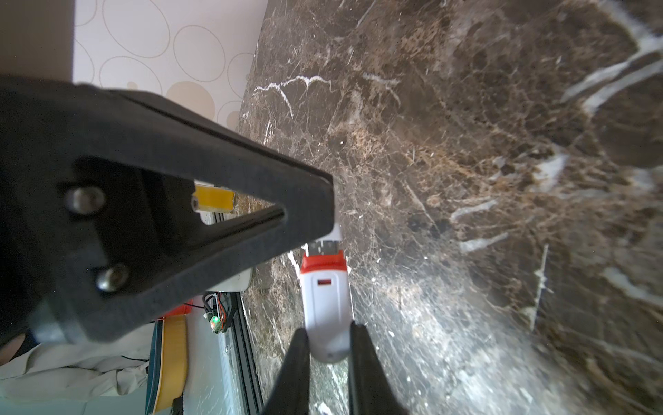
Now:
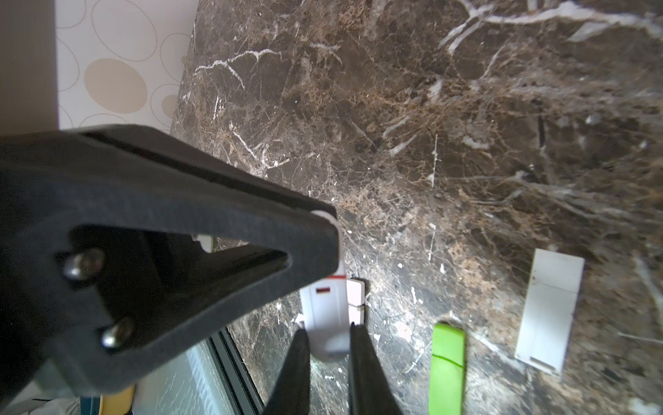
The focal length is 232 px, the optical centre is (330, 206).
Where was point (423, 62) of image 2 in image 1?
[530, 120]
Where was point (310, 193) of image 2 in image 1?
[347, 260]
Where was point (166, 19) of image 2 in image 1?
[234, 41]
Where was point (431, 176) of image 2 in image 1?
[530, 311]
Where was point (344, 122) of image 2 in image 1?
[396, 183]
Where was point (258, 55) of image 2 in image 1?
[308, 82]
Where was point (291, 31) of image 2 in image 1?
[343, 58]
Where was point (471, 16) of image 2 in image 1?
[643, 49]
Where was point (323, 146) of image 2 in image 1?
[367, 206]
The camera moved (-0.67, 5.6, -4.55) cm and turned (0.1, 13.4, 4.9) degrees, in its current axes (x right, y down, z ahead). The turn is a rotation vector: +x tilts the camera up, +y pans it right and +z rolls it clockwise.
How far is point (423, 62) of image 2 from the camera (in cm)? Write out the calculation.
Same point in image 1: (530, 120)
Lens distortion: small, but non-square pixels can throw off triangulation
Estimated depth ~ 17.4 cm
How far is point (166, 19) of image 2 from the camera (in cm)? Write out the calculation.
Same point in image 1: (234, 41)
Lens distortion: small, but non-square pixels can throw off triangulation
Estimated depth ~ 52.3 cm
